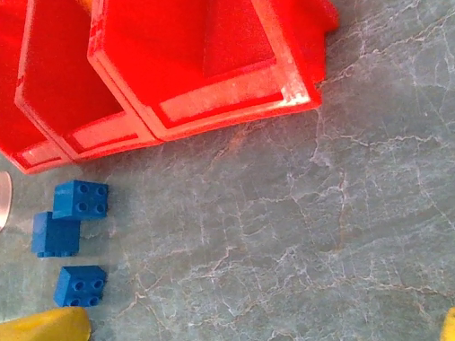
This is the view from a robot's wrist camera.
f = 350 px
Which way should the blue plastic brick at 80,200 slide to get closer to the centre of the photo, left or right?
right

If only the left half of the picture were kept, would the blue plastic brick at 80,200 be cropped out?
no

